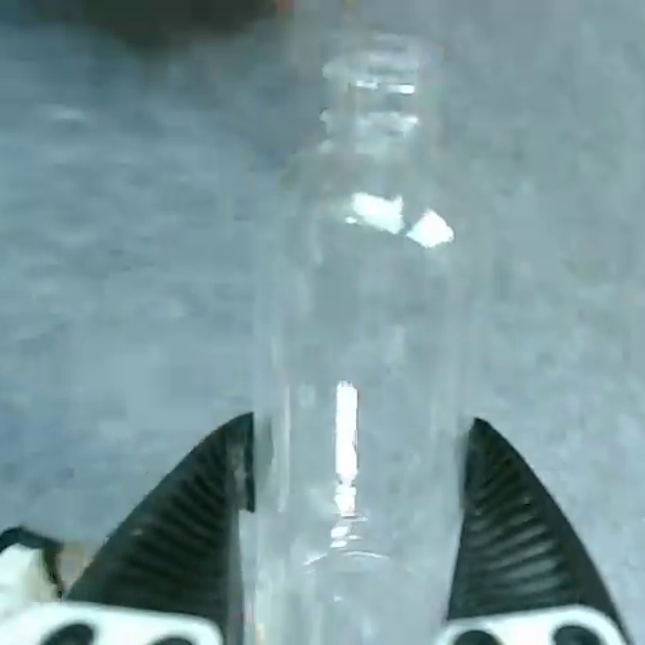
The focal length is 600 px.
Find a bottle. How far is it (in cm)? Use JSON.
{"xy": [367, 265], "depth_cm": 17.7}
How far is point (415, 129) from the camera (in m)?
0.178
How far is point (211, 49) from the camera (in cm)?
17.5
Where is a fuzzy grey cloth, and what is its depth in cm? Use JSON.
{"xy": [621, 131], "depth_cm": 19.1}
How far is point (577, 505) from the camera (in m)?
0.225
